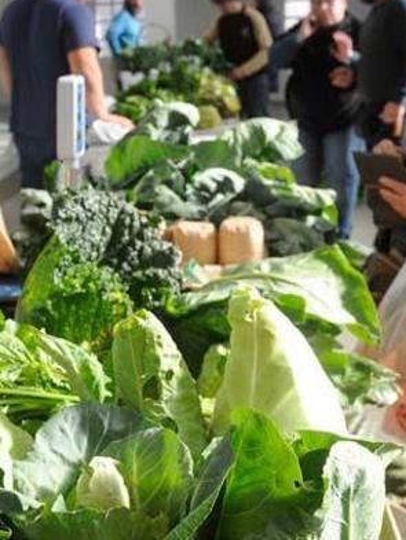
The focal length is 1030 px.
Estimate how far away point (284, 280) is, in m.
1.749
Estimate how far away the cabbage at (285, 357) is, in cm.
115.9
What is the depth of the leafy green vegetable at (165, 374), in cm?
120.5
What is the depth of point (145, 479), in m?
0.981
